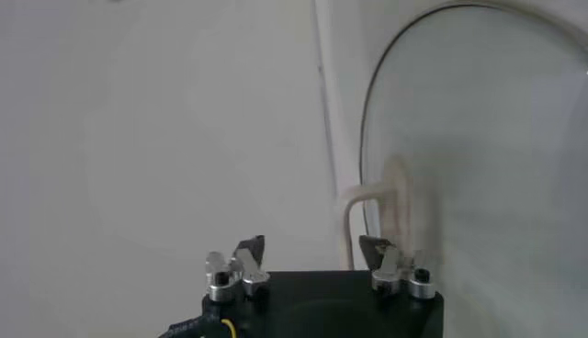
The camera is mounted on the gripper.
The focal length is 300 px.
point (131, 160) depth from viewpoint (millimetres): 470
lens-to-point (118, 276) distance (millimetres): 503
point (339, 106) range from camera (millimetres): 420
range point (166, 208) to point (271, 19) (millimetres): 338
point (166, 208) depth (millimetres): 492
